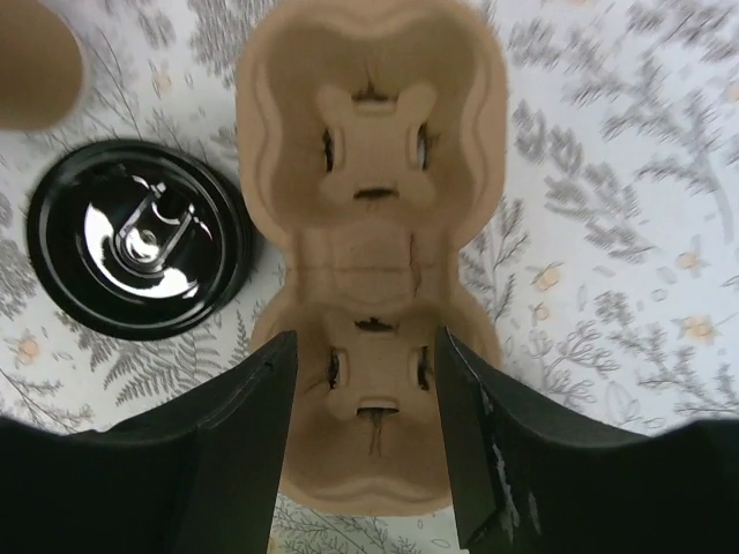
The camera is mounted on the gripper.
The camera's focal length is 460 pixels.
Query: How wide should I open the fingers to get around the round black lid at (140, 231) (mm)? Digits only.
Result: 94
